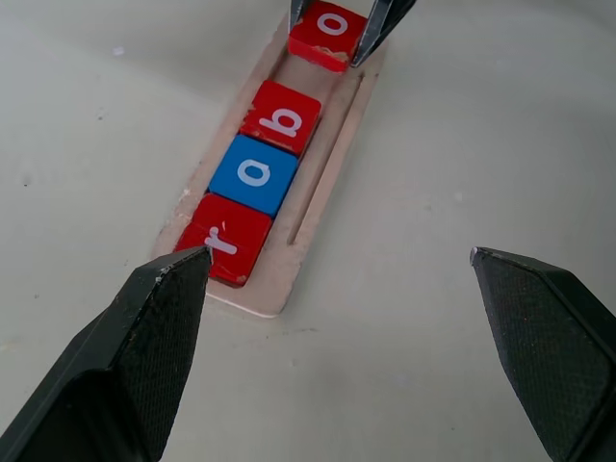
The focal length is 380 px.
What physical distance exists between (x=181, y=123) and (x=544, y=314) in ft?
0.548

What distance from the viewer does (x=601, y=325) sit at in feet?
0.202

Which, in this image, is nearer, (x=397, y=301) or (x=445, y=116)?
(x=397, y=301)

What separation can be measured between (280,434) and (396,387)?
0.159ft

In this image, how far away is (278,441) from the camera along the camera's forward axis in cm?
13.9

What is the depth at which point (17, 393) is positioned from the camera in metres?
0.135

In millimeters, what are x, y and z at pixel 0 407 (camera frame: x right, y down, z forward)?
(-109, 63, 132)

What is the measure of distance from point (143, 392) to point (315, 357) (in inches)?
3.76

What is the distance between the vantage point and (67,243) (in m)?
0.155

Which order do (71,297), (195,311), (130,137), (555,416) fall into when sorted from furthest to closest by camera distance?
1. (130,137)
2. (71,297)
3. (195,311)
4. (555,416)

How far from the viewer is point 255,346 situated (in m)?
0.150

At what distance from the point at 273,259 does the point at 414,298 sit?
64 mm

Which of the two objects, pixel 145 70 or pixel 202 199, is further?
pixel 145 70

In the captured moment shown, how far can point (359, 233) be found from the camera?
0.567 feet

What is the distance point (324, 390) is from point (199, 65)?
167mm

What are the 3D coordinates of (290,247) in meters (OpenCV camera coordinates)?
(-0.007, 0.007, 0.162)

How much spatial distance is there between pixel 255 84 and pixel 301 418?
0.155 meters

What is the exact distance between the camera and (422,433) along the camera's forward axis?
0.474 ft

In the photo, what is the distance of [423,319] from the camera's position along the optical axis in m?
0.163

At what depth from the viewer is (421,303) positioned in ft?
0.541

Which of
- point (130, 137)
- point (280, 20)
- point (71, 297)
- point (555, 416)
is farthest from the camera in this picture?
point (280, 20)

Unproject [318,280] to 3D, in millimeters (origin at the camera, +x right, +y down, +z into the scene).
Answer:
(4, 21, 163)

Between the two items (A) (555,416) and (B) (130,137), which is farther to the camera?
(B) (130,137)
